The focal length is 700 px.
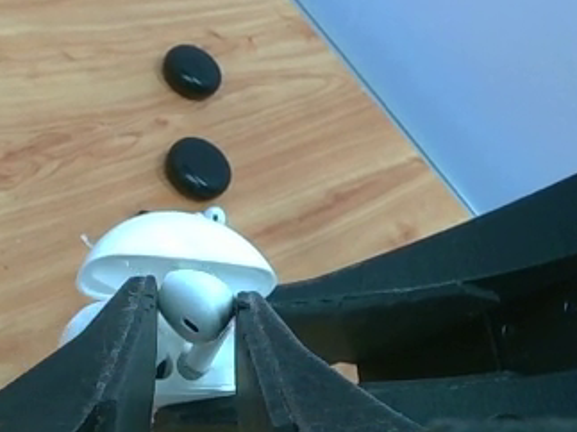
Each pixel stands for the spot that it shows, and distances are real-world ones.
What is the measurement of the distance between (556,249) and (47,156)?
0.34 meters

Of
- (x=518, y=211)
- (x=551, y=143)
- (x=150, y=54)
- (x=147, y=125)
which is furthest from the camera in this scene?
(x=551, y=143)

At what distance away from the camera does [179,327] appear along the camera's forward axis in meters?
0.14

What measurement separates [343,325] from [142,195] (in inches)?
11.77

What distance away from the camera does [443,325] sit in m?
0.20

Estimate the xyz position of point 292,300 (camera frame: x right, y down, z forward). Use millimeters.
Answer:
(0, 21, 179)

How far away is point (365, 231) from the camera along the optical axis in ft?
1.90

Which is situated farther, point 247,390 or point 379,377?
point 379,377

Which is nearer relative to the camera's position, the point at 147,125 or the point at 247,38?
the point at 147,125

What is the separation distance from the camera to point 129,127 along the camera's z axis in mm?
492

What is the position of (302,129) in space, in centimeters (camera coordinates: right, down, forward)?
(1.1, -7.5, 61.2)

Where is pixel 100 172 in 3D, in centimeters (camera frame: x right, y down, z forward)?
(-12.5, -2.9, 45.3)

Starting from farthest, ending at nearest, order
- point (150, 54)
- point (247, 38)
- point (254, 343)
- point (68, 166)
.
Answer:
point (247, 38) > point (150, 54) > point (68, 166) > point (254, 343)

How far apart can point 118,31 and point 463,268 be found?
43.8 centimetres

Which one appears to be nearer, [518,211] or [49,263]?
[518,211]

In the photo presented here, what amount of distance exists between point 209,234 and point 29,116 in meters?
0.33

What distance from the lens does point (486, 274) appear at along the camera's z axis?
0.584ft

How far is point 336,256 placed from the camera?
54.2cm

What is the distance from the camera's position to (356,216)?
1.917ft

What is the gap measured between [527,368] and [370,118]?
515 mm

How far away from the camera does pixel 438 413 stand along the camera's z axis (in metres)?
0.16

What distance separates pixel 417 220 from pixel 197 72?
0.767 ft

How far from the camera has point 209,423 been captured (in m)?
0.16
